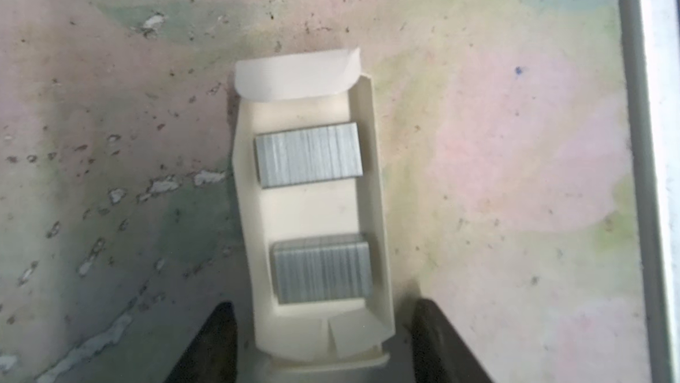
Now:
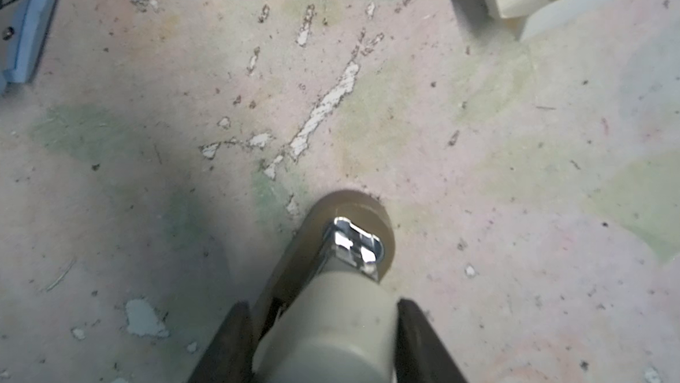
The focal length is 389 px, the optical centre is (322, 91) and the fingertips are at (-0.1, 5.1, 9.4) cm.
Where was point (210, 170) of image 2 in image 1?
out of view
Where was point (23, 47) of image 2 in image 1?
out of view
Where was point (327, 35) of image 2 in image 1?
[109, 275]
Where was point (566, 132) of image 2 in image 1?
out of view
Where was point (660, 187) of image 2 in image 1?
out of view
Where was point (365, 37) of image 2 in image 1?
[146, 292]
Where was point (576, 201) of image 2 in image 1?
out of view
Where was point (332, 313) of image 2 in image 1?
out of view
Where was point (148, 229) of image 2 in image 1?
out of view
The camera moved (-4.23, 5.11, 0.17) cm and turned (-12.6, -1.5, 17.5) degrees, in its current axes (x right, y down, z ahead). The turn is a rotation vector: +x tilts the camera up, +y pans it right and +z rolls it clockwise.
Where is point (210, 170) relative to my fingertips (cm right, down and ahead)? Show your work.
In image 1: out of view, so can't triangulate
Estimated depth ≈ 12.2 cm
Right of the camera ≈ -3.5 cm
Down from the camera ≈ 2.3 cm
From the fingertips = (right, down, depth) − fingertips = (-3.5, 2.3, 12.2) − (-0.1, 5.1, 9.4) = (-3.4, -2.8, 2.8) cm
If I closed now, would that point be between the fingertips? no
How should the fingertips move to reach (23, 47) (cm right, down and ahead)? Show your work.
In image 1: out of view, so can't triangulate
Estimated depth ≈ 11.0 cm
Right of the camera = (x − centre x) × depth / focal length = (23 − 322) × 11.0 / 389 = -8.5 cm
Down from the camera = (y − centre y) × depth / focal length = (47 − 91) × 11.0 / 389 = -1.2 cm
From the fingertips = (right, down, depth) − fingertips = (-8.5, -1.2, 11.0) − (-0.1, 5.1, 9.4) = (-8.4, -6.3, 1.6) cm
If I closed now, would that point be between the fingertips? no
